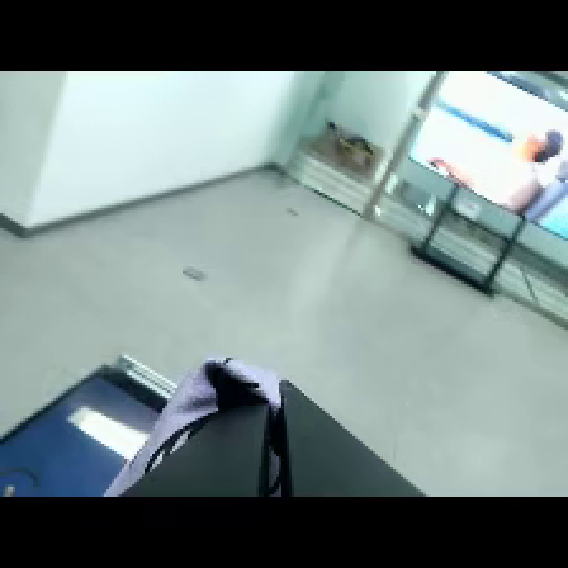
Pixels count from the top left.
Q1. Is the surface at (432, 249) in excess of 3m from the lens? Reply YES or NO.
A1. YES.

Q2. Is the surface at (115, 401) in excess of 3m from the lens? Reply YES or NO.
A2. NO.

Q3. Is the surface at (483, 221) in excess of 8m from the lens? Reply YES or NO.
A3. NO.

Q4. Is the surface at (513, 221) in excess of 8m from the lens? Reply YES or NO.
A4. NO.

Q5. Is the surface at (19, 105) in excess of 1m from the lens? Reply YES or NO.
A5. YES.

Q6. Is the surface at (505, 277) in excess of 6m from the lens? Reply YES or NO.
A6. NO.

Q7. Estimate the true distance between the surface at (470, 158) and the surface at (505, 277). In metres, please.
A7. 0.80m.

Q8. Find the depth of the surface at (470, 158). In metres, please.
A8. 3.48m.

